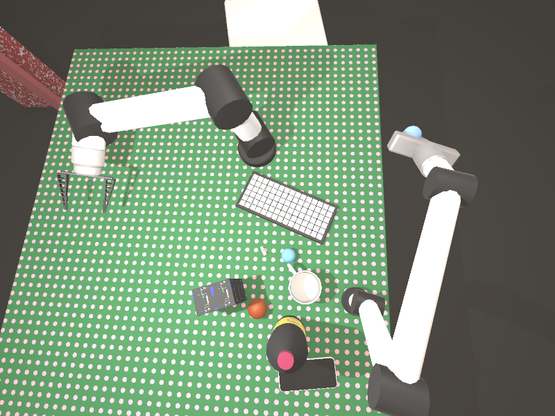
Identify the one closer to the camera: the keyboard at [287, 207] or the bottle at [287, 345].
A: the keyboard
B: the bottle
B

Range to the phone at [311, 376]?
A: 78.4 cm
B: 36.1 cm
A

Judging by depth only, is the spot at [253, 188] nearer to the viewer than the ball at [257, 308]?
A: No
B: Yes
A

Tell me how much more distant the spot at [423, 130] is than the spot at [239, 64].
A: 26.1 cm
B: 56.6 cm
B

Depth reading at the spot at [417, 39]?
A: 57.0 cm
B: 178.1 cm
C: 100.8 cm
B

